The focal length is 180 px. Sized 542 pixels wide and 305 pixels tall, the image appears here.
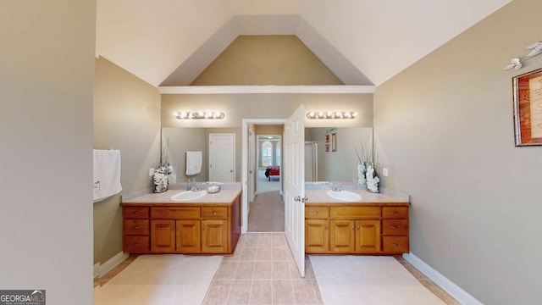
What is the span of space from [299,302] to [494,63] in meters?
2.89

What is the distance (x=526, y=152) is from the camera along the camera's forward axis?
144 cm

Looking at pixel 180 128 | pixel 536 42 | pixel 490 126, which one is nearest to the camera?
pixel 536 42

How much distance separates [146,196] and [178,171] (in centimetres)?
67

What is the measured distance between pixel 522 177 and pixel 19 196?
9.68 feet

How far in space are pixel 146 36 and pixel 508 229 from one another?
422 centimetres

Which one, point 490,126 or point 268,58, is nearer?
point 490,126

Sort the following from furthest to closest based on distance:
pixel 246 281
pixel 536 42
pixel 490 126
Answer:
1. pixel 246 281
2. pixel 490 126
3. pixel 536 42

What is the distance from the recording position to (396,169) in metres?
2.73

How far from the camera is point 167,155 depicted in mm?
3277

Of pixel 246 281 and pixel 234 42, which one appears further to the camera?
pixel 234 42

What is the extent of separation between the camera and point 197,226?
2551mm

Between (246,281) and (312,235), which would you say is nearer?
(246,281)

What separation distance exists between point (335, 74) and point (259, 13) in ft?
5.62

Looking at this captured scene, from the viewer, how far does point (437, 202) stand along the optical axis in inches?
83.6

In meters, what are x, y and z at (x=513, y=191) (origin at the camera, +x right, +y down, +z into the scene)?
(2.02, 0.32, 1.51)

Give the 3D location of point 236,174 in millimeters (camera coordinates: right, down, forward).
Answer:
(-652, 427, 3449)

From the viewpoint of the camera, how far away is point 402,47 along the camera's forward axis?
2.28m

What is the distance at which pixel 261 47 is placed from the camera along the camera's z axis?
348 centimetres

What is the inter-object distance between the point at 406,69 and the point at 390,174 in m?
1.53

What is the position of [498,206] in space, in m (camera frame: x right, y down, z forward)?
(2.01, 0.47, 1.60)

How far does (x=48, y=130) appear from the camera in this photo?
0.62 meters

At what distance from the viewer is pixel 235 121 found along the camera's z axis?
3352 millimetres
